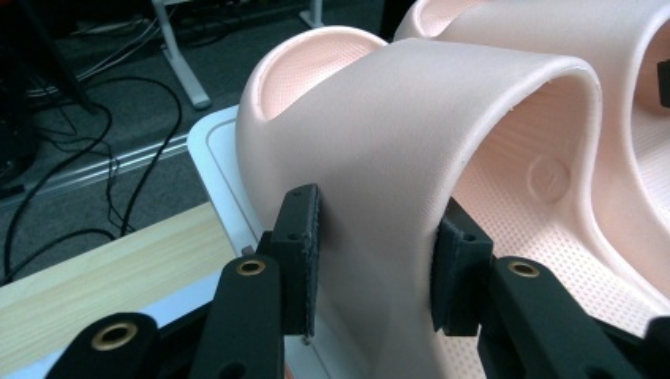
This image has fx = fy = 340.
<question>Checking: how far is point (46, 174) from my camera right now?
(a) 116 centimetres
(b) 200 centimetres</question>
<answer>a</answer>
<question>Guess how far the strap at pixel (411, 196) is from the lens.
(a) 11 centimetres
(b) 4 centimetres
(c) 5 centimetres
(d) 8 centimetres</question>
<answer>d</answer>
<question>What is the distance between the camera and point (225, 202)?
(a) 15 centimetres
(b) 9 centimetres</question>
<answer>a</answer>
